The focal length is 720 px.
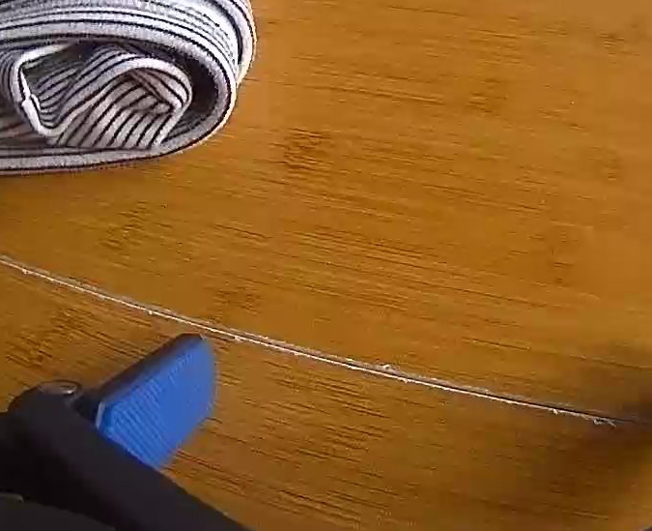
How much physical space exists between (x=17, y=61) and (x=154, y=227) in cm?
6.3

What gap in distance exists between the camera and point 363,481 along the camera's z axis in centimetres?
14.4

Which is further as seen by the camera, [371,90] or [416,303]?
[371,90]

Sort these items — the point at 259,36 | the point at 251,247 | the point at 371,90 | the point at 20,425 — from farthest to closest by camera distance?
the point at 259,36 → the point at 371,90 → the point at 251,247 → the point at 20,425

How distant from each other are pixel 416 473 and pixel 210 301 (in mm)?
69

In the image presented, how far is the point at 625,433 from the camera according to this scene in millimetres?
142

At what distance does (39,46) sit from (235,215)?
0.252 ft

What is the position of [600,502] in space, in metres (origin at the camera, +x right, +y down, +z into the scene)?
(0.053, 0.049, 0.133)

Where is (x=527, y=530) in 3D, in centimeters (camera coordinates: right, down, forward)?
(3.8, 5.4, 13.2)

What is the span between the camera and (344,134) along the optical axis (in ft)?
0.716

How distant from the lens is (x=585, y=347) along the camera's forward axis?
0.157 meters

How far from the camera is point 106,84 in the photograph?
19.3 cm

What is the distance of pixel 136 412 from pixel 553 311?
0.102 m

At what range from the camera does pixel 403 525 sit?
137 mm

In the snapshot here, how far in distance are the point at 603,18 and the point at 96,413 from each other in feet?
0.771

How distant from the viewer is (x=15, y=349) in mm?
177

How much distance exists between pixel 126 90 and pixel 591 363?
147mm

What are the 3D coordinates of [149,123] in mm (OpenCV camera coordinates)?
(-54, -41, 210)

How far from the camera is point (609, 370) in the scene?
0.153 metres

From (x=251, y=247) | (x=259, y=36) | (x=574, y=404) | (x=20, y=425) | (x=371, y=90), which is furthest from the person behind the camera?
(x=259, y=36)

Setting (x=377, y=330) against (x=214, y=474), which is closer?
(x=214, y=474)

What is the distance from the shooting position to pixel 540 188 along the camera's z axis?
19.3cm

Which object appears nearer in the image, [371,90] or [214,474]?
[214,474]
